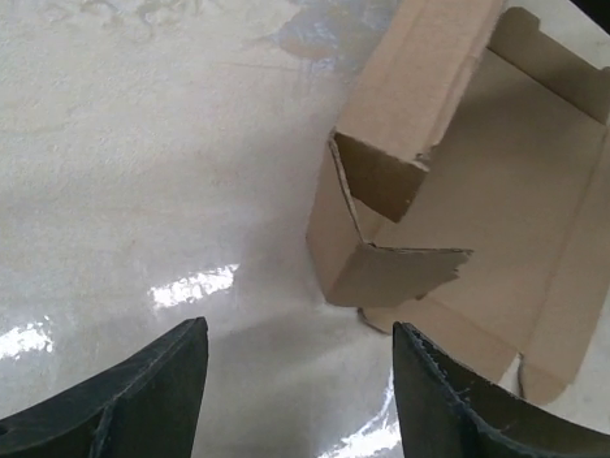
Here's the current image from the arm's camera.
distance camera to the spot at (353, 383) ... 187 mm
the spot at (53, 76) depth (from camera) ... 192 mm
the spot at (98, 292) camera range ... 174 mm
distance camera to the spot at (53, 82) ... 191 mm
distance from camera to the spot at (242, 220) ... 194 mm
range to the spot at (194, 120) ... 201 mm
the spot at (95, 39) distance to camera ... 200 mm
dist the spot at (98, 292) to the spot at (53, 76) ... 83 mm
